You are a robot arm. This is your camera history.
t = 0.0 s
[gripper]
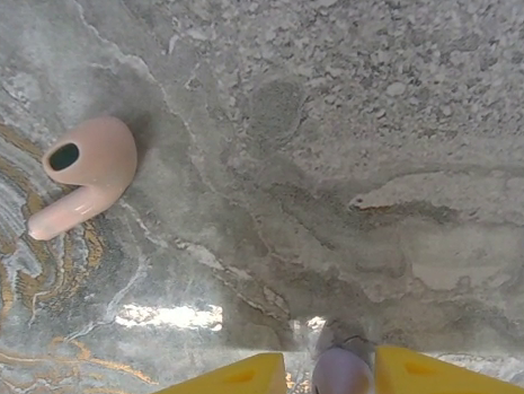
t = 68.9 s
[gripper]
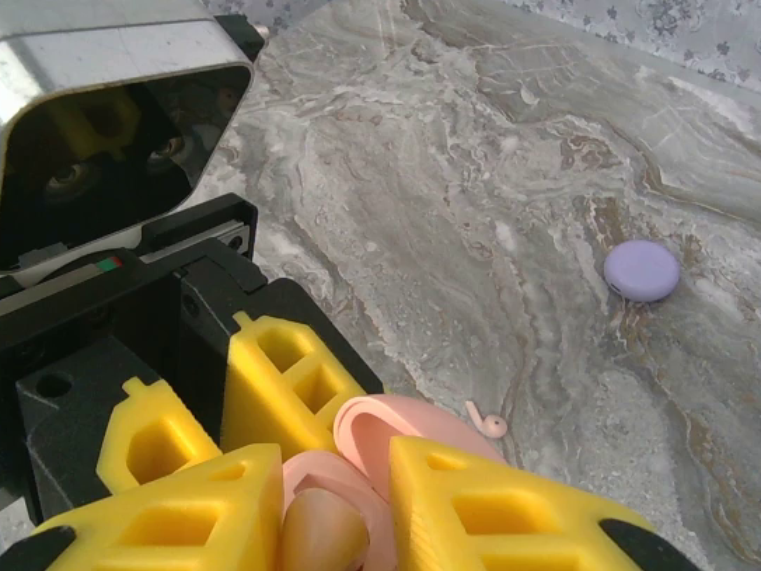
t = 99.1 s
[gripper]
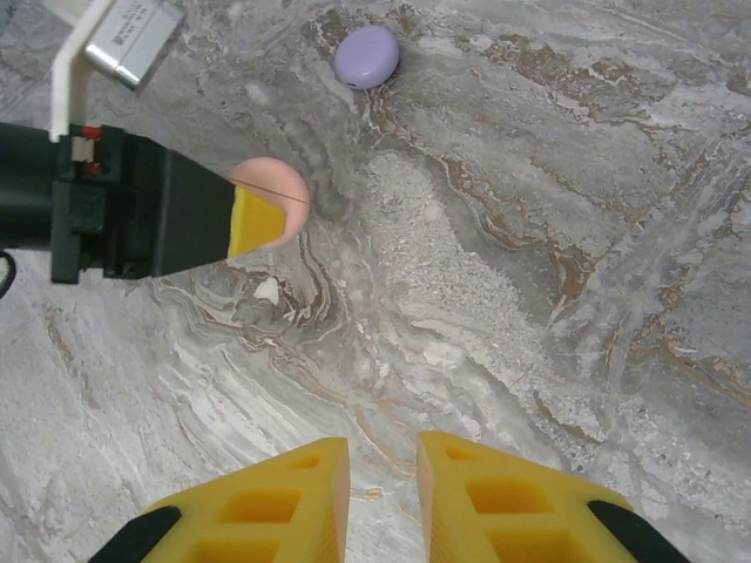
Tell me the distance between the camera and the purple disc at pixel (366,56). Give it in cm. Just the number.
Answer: 33.6
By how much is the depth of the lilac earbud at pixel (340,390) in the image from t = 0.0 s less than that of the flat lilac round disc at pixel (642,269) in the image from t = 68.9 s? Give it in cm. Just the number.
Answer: 30.7
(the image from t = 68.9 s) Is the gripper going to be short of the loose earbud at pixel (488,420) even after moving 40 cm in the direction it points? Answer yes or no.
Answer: No.
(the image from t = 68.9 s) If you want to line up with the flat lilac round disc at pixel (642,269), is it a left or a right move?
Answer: right
